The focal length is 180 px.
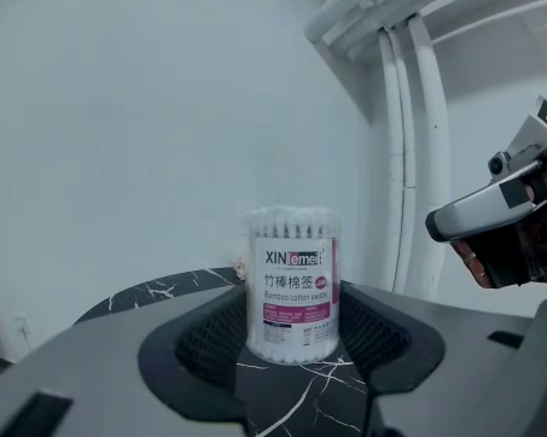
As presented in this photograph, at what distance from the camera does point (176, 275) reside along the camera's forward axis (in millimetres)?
636

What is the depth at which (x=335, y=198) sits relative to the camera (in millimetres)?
1004

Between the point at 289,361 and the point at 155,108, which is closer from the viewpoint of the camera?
the point at 289,361

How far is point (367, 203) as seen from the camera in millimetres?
1139

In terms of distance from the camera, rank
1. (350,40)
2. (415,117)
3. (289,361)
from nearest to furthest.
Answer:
1. (289,361)
2. (415,117)
3. (350,40)

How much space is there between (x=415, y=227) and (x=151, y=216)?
113.3cm

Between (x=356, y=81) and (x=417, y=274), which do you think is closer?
(x=417, y=274)

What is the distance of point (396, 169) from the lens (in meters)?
0.76

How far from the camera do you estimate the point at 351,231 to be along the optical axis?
3.547ft

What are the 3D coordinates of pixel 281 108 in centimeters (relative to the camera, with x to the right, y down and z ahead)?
(3.4, -55.4, 81.9)

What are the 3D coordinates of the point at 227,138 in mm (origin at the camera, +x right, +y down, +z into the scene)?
(-201, -338, 728)

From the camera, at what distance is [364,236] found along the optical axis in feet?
3.75

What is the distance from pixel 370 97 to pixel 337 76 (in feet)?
1.14

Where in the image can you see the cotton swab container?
(294, 284)

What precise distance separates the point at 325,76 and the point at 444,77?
2.434 feet

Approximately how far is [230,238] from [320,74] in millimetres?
1088

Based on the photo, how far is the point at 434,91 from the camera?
1.686ft

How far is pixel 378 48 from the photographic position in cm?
87.0
